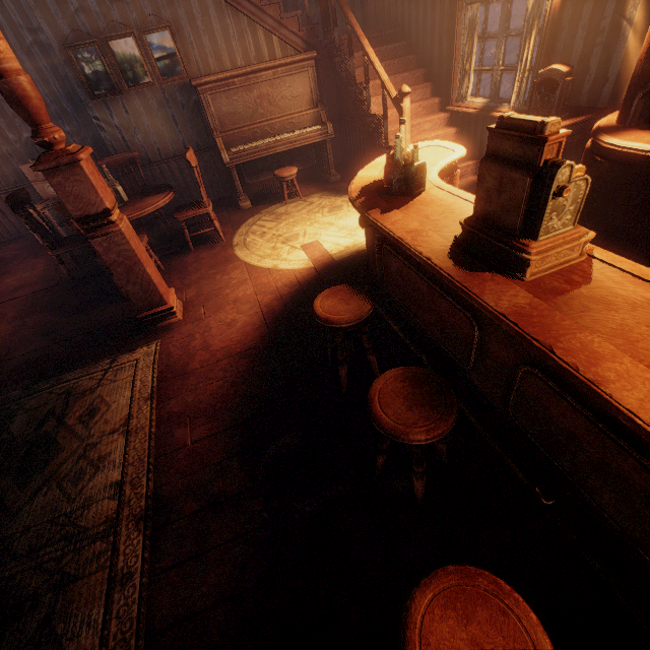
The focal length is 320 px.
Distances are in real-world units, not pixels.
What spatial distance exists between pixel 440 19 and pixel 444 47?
0.35 meters

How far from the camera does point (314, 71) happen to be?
209 inches

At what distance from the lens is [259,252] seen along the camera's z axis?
14.2 ft

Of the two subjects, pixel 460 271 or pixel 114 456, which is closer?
pixel 460 271

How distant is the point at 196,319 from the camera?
136 inches

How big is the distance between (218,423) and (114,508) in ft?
2.53

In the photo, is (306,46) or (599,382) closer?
(599,382)

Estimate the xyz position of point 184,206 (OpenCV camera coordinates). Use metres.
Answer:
(-2.02, -1.70, 4.68)

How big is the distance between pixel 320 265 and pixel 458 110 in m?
3.46

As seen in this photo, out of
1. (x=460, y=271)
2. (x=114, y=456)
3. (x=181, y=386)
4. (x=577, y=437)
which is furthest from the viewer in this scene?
(x=181, y=386)

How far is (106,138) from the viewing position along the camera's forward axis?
17.6ft

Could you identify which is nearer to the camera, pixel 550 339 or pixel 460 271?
pixel 550 339

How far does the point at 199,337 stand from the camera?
321 cm

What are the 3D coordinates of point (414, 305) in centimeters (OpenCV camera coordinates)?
(64, -14, 231)

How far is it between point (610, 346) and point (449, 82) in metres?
5.55

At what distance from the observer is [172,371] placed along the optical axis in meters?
2.92

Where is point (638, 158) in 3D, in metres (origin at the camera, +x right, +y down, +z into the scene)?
(2.41, -1.28, 2.50)

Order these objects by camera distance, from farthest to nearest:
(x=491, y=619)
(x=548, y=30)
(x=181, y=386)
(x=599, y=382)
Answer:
1. (x=548, y=30)
2. (x=181, y=386)
3. (x=599, y=382)
4. (x=491, y=619)

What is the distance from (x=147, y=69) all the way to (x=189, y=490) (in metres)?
6.10

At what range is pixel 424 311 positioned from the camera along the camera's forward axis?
221 cm

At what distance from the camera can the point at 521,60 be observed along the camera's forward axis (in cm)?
384

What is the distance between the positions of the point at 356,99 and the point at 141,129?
142 inches

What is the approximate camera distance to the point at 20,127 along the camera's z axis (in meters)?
5.85
